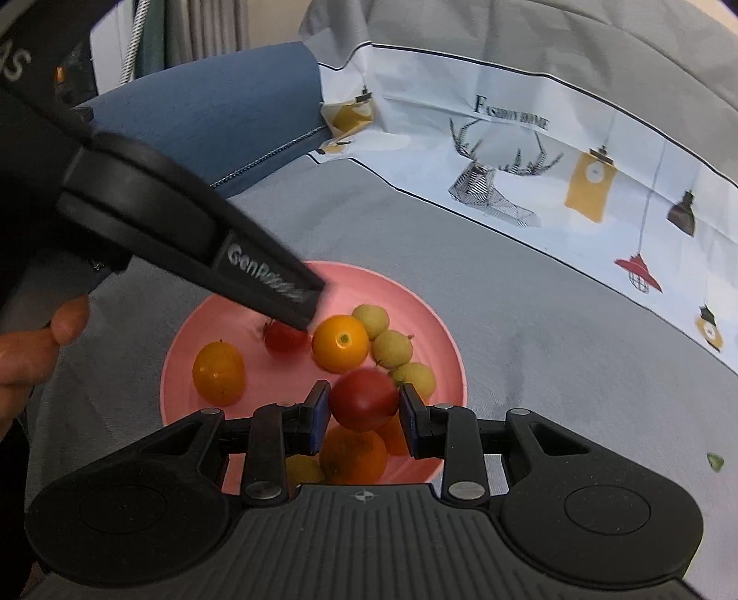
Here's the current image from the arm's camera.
Say which is nearer to the lens: the point at <592, 67> or the point at <251, 377>. Use a full sentence.
Looking at the point at <592, 67> and the point at <251, 377>, what sits nearer the lens is the point at <251, 377>.

The point at <302, 419> and the point at <375, 420>: which one is nearer to the camera? Use a full sentence.
Of the point at <302, 419> and the point at <375, 420>, the lower depth value goes to the point at <302, 419>.

Next, the distance between the point at <285, 534> and the point at <142, 343>. I need it in m. Reply in plain English.
Straight-line distance, the point at <285, 534> to the point at <142, 343>: 0.251 m.

